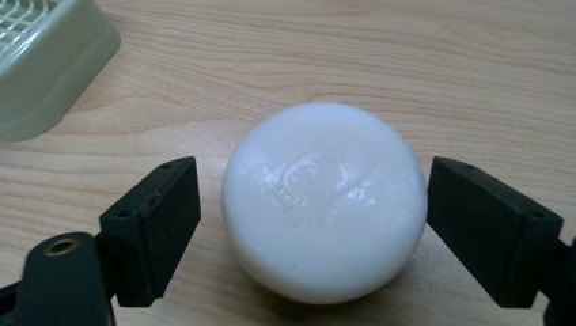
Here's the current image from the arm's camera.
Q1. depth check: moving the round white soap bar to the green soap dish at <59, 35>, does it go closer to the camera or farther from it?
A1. farther

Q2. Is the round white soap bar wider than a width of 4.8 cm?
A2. yep

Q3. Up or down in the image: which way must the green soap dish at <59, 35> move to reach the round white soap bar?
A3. down

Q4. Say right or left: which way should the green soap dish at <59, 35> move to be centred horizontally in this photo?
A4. right

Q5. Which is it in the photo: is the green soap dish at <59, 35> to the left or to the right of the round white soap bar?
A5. left

